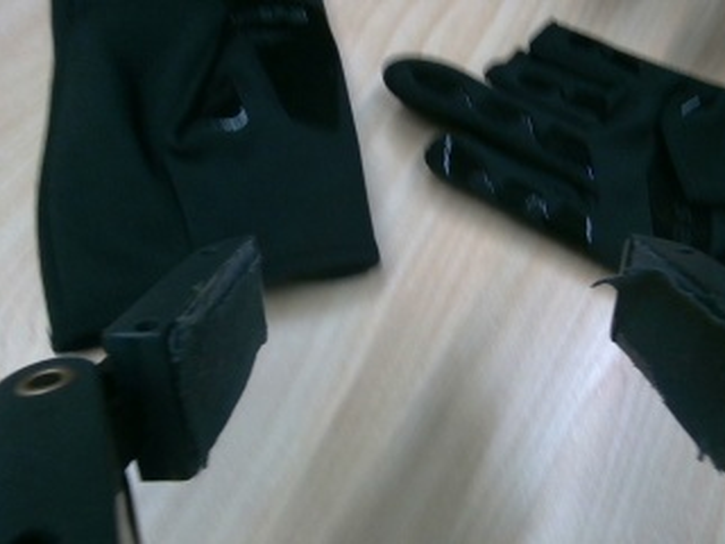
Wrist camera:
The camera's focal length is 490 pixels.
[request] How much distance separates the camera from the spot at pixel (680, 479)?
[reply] approx. 12.7 centimetres
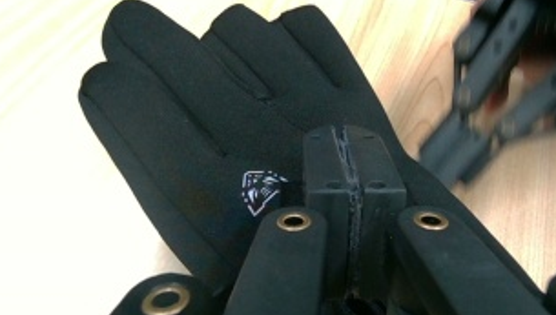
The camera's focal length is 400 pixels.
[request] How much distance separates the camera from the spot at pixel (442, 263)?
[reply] approx. 6.2 centimetres
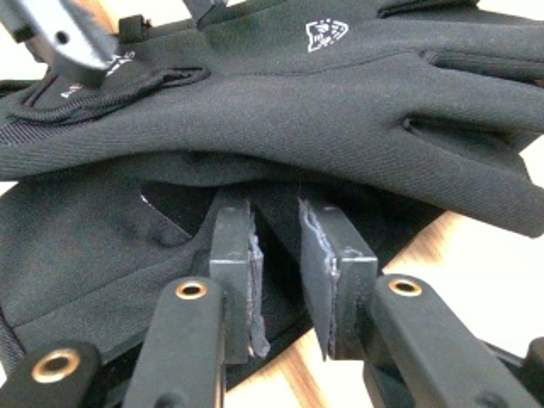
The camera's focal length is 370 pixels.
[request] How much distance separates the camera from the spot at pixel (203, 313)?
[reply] approx. 6.1 centimetres
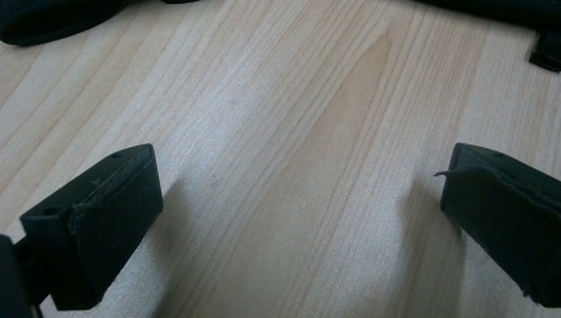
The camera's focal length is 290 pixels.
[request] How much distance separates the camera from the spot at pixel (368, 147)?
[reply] approx. 10.3 centimetres
